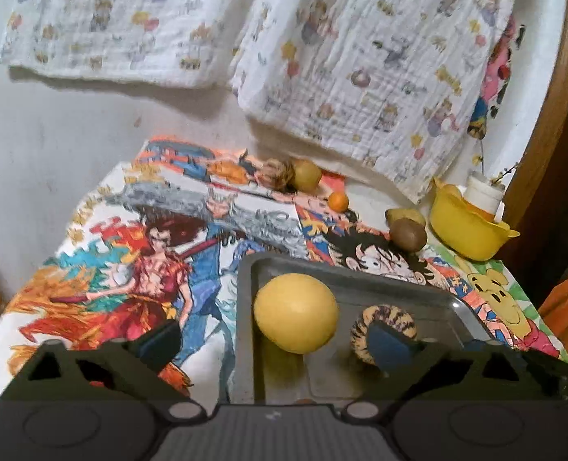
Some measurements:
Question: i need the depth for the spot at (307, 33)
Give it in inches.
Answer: 15.8

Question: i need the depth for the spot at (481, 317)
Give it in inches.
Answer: 13.0

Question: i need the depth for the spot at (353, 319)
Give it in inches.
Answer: 10.6

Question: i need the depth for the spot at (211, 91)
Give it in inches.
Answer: 18.8

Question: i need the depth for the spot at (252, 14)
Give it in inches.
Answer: 15.8

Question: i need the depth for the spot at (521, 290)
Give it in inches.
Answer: 19.1

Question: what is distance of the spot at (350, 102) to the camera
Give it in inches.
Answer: 19.5

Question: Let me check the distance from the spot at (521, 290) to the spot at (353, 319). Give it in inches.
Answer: 19.4

